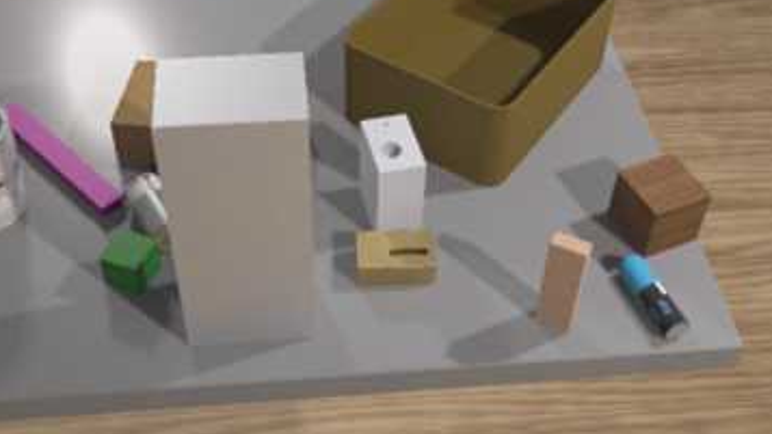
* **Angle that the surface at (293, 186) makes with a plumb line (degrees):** 0
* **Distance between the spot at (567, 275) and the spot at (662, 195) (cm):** 12.8
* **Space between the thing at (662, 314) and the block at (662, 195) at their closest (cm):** 1.2
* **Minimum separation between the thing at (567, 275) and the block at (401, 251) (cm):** 8.2
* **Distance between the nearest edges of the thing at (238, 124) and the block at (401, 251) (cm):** 3.6
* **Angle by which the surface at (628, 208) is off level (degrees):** 90
